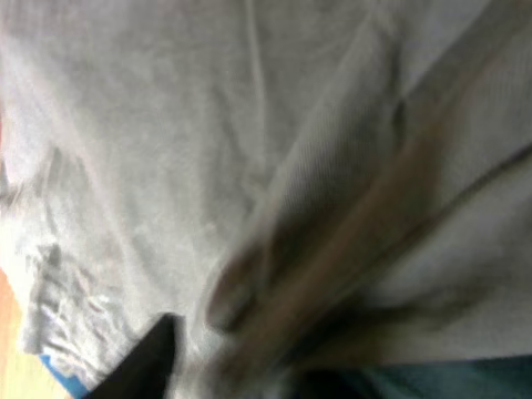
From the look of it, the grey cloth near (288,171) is 11.1 centimeters from the camera.
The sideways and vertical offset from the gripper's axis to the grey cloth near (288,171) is 2.0 centimeters right and 3.2 centimeters up.
